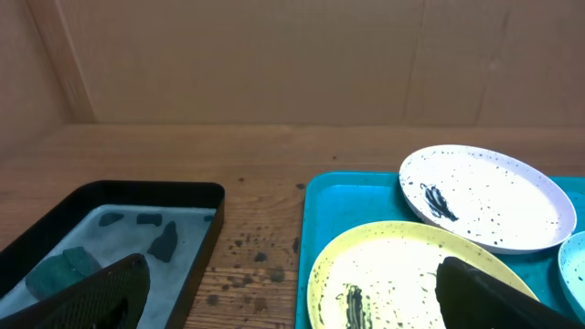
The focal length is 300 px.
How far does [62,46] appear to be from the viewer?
0.58m

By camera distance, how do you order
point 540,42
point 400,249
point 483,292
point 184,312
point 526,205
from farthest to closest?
point 540,42, point 526,205, point 400,249, point 184,312, point 483,292

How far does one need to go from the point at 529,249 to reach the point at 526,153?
281mm

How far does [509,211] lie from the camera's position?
34.6 cm

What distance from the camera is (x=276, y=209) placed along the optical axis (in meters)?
0.38

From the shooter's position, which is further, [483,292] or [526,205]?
[526,205]

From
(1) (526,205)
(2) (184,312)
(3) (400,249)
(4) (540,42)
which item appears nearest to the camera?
(2) (184,312)

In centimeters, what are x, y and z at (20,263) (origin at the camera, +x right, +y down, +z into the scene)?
(-26.1, 9.4, 28.1)

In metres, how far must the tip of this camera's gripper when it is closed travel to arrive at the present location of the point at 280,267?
0.22

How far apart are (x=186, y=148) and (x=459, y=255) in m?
0.45

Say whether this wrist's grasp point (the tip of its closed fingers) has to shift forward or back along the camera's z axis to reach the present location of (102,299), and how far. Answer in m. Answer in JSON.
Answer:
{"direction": "back", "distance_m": 0.023}

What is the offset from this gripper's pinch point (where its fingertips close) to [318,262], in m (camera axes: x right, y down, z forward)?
(0.024, 0.056, 0.180)

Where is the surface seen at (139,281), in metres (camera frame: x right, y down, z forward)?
(-0.047, 0.035, 0.090)

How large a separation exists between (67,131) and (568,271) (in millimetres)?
811

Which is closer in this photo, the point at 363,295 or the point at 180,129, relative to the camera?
the point at 363,295

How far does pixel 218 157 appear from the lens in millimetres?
499

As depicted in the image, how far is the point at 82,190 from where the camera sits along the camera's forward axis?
13.81 inches

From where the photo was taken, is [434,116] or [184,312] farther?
[434,116]

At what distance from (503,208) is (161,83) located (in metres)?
0.61

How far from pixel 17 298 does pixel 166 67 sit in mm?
446

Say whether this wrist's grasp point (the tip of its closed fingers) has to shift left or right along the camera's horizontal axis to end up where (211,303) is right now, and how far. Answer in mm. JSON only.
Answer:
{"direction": "left", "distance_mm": 73}

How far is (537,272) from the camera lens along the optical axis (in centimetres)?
28.2

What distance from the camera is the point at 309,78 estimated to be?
572 mm

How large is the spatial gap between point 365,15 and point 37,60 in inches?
24.89

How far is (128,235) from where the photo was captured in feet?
1.09

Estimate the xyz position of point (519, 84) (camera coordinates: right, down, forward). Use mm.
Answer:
(423, -152, 549)

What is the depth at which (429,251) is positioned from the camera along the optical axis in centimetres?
29.9
